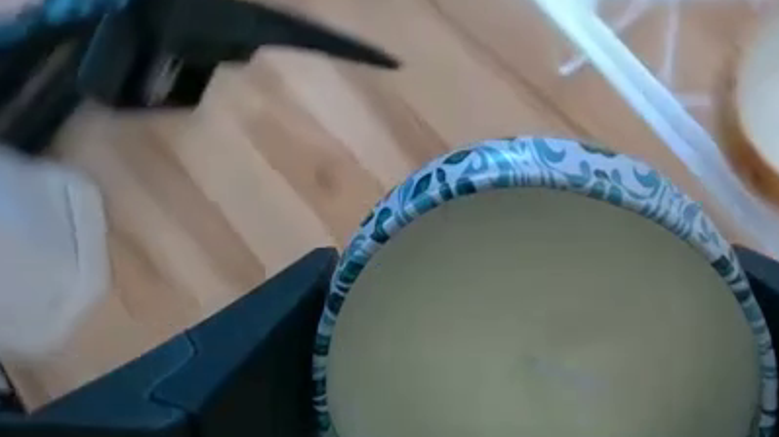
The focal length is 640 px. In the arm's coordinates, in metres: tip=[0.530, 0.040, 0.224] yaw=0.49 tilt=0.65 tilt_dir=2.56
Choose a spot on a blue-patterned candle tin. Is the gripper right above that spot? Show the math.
Blue-patterned candle tin: at (543, 344)
Going straight down, the gripper lands at: (541, 285)
Offset right in the picture ≈ 0.007 m
Offset up in the picture ≈ -0.008 m
Picture right, in the arm's axes = (cos(yaw), sin(yaw)) = (cos(0.49), sin(0.49)) = (0.882, 0.471)
Picture up, in the arm's axes = (-sin(yaw), cos(yaw)) = (-0.471, 0.882)
Move = offset right * picture right + offset up * picture up = 0.007 * (0.882, 0.471) + (-0.008) * (-0.471, 0.882) = (0.010, -0.004) m
Goal = tip + move = (0.530, 0.040) + (0.010, -0.004) = (0.540, 0.036) m
Length of the move = sqrt(0.010^2 + (-0.004)^2) = 0.011 m
Lined up (within 0.02 m)? 0.011 < 0.02, so yes
